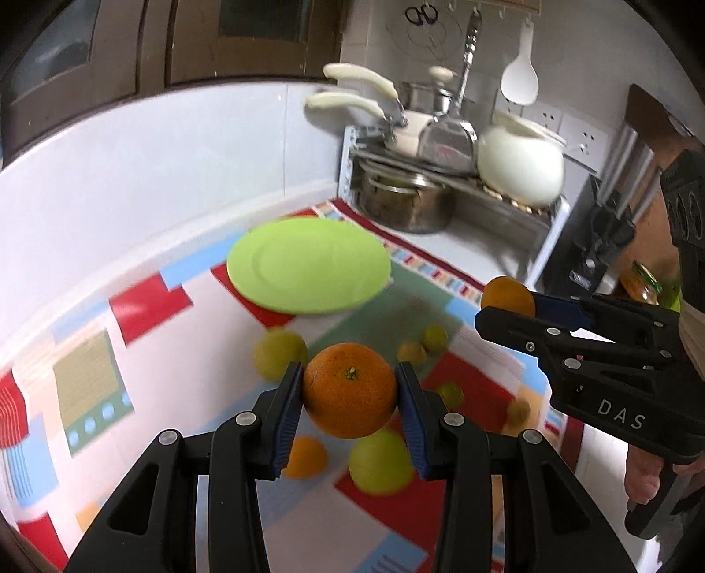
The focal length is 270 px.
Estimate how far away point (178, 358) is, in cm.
23.7
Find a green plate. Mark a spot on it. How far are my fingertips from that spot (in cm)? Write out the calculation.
Where the fingertips would meet: pixel (349, 369), depth ≈ 13.1 cm
Green plate: pixel (297, 265), depth ≈ 36.3 cm
Forward = object depth - fingertip depth = 36.3 - 13.1 = 23.2 cm
Right of the fingertips ≈ -7.1 cm
Down from the fingertips ≈ -8.0 cm
Distance = √(forward² + right² + down²) = √(23.2² + (-7.1)² + (-8.0)²) = 25.5 cm
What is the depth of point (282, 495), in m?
0.16
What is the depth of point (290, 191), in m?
0.45
